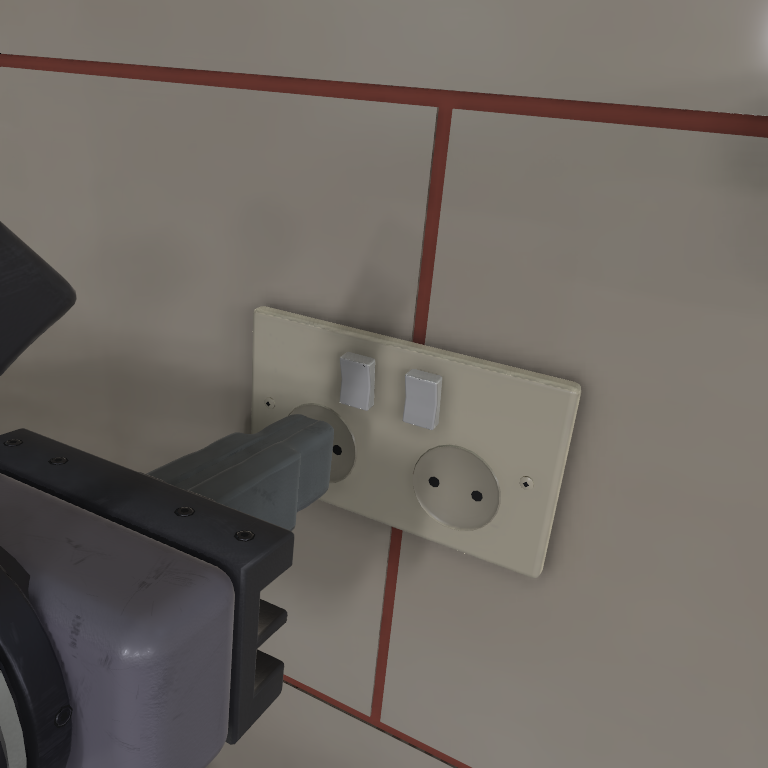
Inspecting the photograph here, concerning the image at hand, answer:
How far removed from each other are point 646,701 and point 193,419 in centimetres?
24.7

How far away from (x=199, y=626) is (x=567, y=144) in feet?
0.618

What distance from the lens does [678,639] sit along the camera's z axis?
0.868ft

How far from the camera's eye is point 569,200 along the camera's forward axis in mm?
234

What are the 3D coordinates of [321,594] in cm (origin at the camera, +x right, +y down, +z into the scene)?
(-3.2, 10.8, 34.7)

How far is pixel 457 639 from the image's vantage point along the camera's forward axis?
31.5 centimetres

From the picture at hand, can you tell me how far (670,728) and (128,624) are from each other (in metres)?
0.246

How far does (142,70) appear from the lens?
0.987ft

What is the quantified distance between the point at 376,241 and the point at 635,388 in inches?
4.50

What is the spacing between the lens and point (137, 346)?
0.353 m

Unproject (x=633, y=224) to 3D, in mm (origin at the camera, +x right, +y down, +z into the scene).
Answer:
(84, -54, 227)

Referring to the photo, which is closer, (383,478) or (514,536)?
(514,536)

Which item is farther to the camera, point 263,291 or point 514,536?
point 263,291

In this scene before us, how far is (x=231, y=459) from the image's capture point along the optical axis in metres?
0.214

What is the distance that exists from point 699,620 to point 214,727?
0.636 ft

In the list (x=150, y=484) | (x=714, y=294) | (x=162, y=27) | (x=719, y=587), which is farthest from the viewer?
(x=162, y=27)

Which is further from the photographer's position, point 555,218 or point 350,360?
point 350,360

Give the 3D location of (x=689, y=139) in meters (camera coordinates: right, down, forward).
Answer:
(0.096, -0.077, 0.212)

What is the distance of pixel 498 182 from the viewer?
0.797 ft

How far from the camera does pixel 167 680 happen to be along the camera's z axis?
126mm

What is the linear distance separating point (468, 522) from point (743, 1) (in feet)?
0.660

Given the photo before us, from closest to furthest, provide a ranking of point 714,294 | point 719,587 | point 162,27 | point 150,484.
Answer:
point 150,484, point 714,294, point 719,587, point 162,27

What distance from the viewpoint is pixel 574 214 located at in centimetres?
23.4
